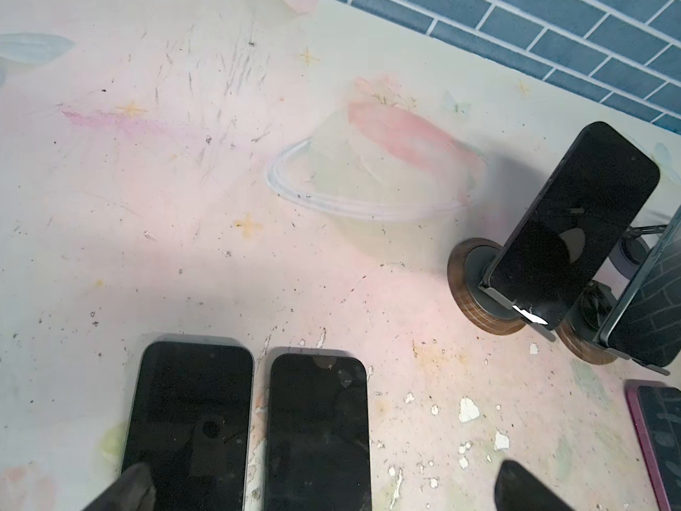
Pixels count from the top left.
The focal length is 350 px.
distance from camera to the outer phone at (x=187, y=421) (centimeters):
21
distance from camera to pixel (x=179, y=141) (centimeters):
30
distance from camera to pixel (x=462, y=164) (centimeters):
42
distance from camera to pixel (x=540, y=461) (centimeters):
29
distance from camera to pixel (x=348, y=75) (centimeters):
42
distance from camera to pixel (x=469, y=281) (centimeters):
33
